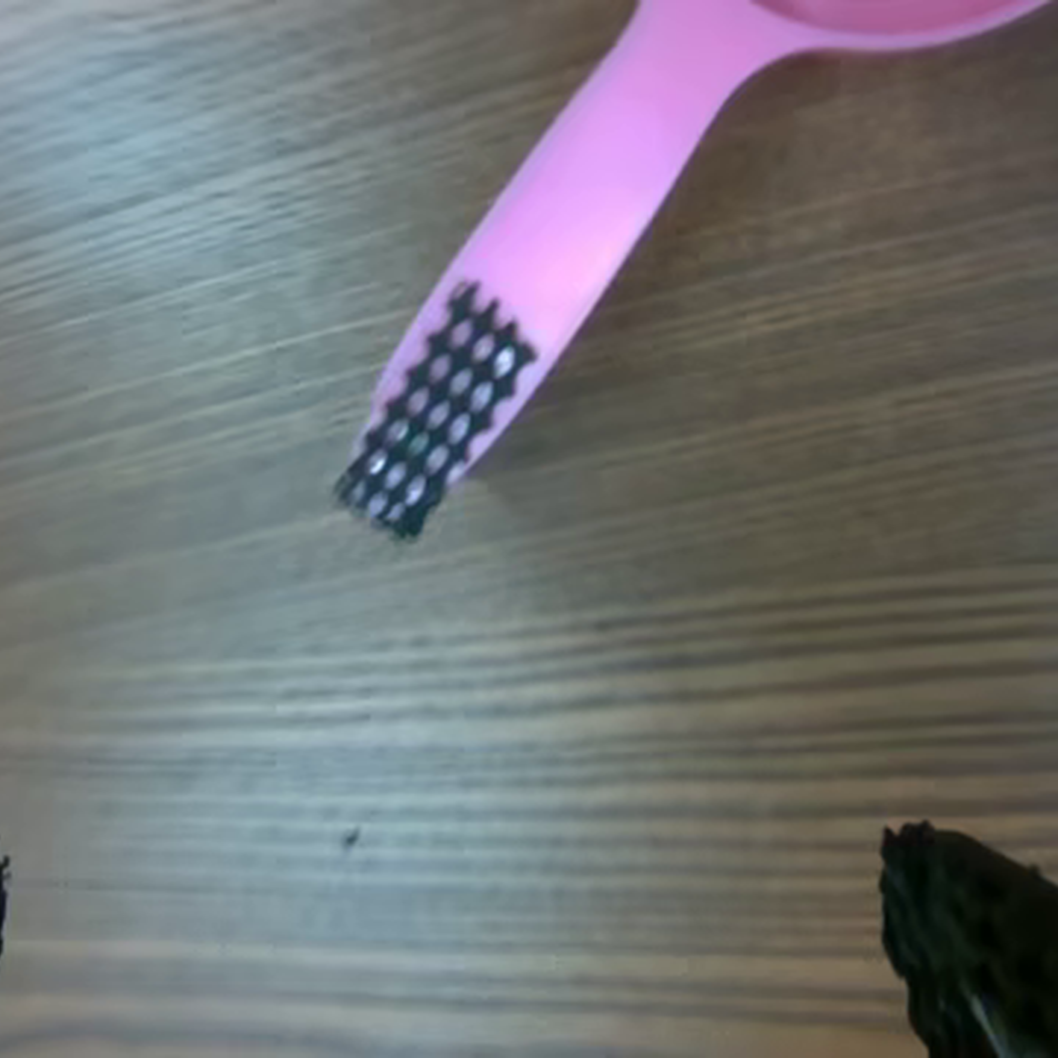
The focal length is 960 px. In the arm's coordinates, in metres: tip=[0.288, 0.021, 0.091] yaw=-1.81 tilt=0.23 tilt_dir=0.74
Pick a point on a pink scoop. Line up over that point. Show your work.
Pink scoop: at (533, 268)
Spot straight below the gripper: (559, 536)
Offset right in the image ≈ -0.004 m
Offset up in the image ≈ 0.054 m
Image right, in the arm's axes = (cos(yaw), sin(yaw)) = (cos(-1.81), sin(-1.81)) = (-0.237, -0.972)
Image up, in the arm's axes = (-sin(yaw), cos(yaw)) = (0.972, -0.237)
Move = offset right · image right + offset up · image up = -0.004 · (-0.237, -0.972) + 0.054 · (0.972, -0.237) = (0.053, -0.009) m
Target = tip + move = (0.288, 0.021) + (0.053, -0.009) = (0.341, 0.012) m
Distance to move = √(0.053² + (-0.009)²) = 0.054 m
Lined up before moving (within 0.02 m)? 0.054 ≥ 0.02, so no
